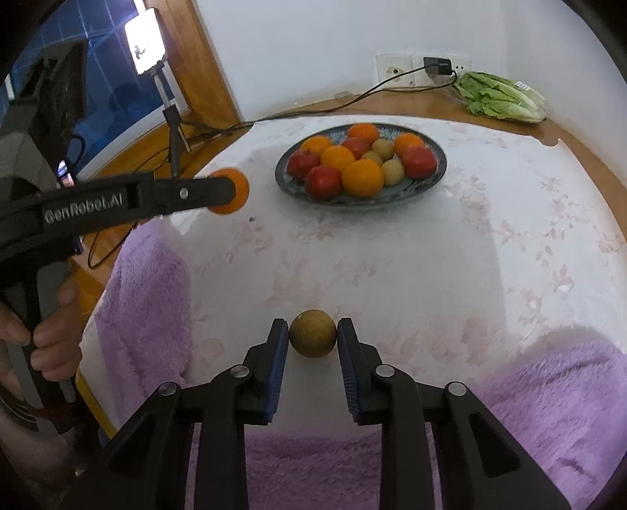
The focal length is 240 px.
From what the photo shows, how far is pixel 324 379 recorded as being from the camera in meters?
0.125

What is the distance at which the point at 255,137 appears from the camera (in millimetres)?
374

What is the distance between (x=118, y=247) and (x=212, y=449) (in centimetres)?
39.3

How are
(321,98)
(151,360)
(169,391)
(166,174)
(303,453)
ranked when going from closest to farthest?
(169,391) → (303,453) → (151,360) → (166,174) → (321,98)

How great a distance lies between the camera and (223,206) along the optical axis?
148 millimetres

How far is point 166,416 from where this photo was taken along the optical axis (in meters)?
0.051

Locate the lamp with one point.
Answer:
(145, 41)

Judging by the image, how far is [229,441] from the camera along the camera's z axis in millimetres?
47

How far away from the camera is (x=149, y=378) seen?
0.117m

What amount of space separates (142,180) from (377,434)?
0.146 m

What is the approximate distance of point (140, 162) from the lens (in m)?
0.470

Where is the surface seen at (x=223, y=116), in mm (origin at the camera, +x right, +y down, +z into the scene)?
(-202, -331, 442)

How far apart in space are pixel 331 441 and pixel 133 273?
227mm

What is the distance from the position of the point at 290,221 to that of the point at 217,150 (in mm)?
321

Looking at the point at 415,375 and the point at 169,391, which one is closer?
the point at 169,391

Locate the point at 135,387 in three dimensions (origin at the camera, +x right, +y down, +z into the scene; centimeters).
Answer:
(-11.7, 8.0, 11.0)

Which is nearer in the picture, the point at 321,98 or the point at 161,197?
the point at 161,197

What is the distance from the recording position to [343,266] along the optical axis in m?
0.169

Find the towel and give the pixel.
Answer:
[549,412]
